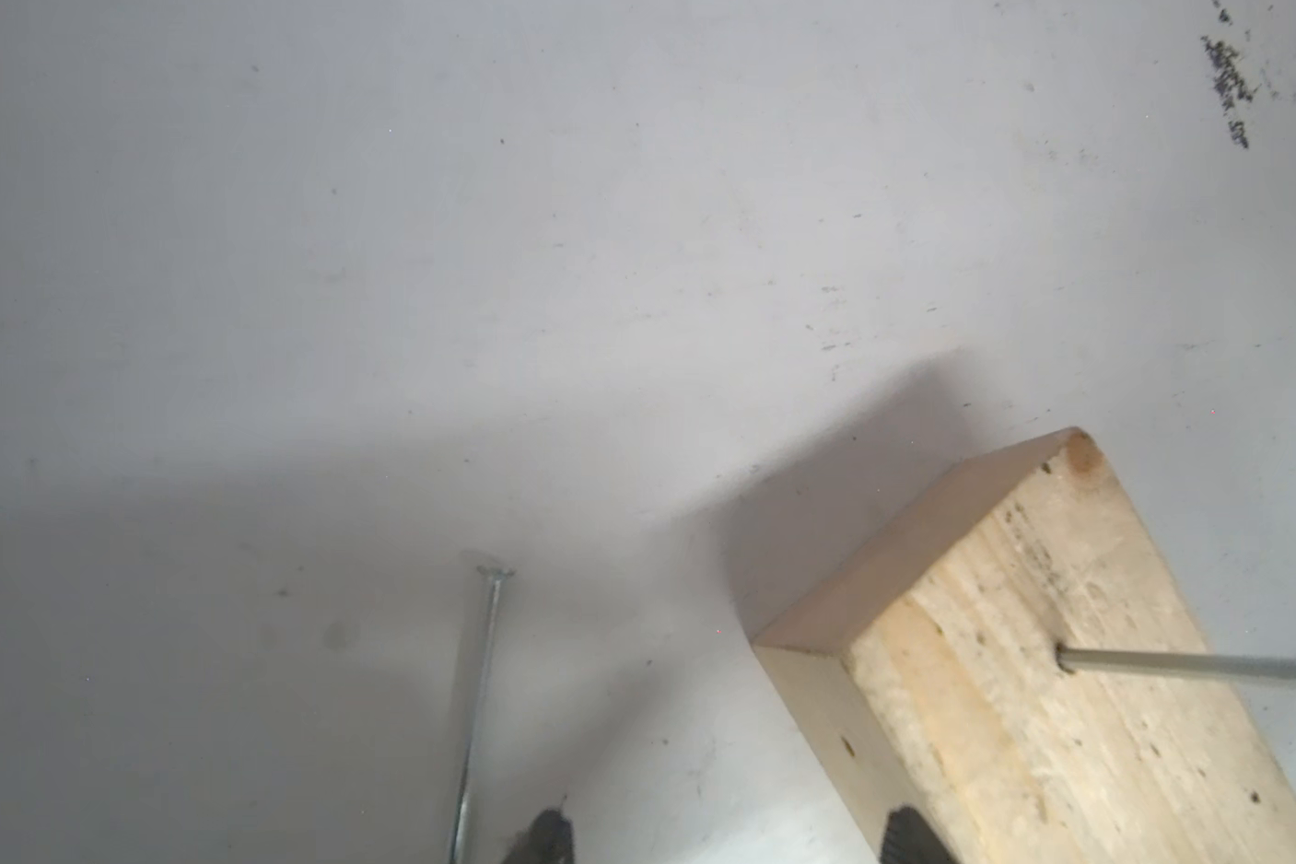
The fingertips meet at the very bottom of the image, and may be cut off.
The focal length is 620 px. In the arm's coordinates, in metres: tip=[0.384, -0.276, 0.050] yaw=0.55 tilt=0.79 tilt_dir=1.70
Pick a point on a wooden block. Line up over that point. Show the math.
Wooden block: pixel (1112, 807)
Where the gripper would land: (657, 788)
Gap right in the picture ≈ 0.078 m
Gap up in the picture ≈ -0.002 m
Picture right, in the arm's axes = (cos(yaw), sin(yaw)) = (cos(0.55), sin(0.55)) = (0.853, 0.523)
Picture up, in the arm's axes = (-sin(yaw), cos(yaw)) = (-0.523, 0.853)
Move = gap right × picture right + gap up × picture up = 0.078 × (0.853, 0.523) + (-0.002) × (-0.523, 0.853) = (0.068, 0.039) m
Goal = tip + move = (0.384, -0.276) + (0.068, 0.039) = (0.452, -0.237) m
Length of the move = √(0.068² + 0.039²) = 0.078 m
Lined up before the move (within 0.02 m)? 0.078 ≥ 0.02, so no
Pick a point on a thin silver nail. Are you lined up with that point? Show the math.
Thin silver nail: pixel (467, 699)
Where the gripper would land: (657, 788)
Gap right in the picture ≈ -0.038 m
Gap up in the picture ≈ 0.018 m
Picture right, in the arm's axes = (cos(yaw), sin(yaw)) = (cos(0.55), sin(0.55)) = (0.853, 0.523)
Picture up, in the arm's axes = (-sin(yaw), cos(yaw)) = (-0.523, 0.853)
Move = gap right × picture right + gap up × picture up = -0.038 × (0.853, 0.523) + 0.018 × (-0.523, 0.853) = (-0.042, -0.005) m
Goal = tip + move = (0.384, -0.276) + (-0.042, -0.005) = (0.342, -0.281) m
Length of the move = √((-0.042)² + (-0.005)²) = 0.042 m
Lined up (within 0.02 m)? 0.042 ≥ 0.02, so no
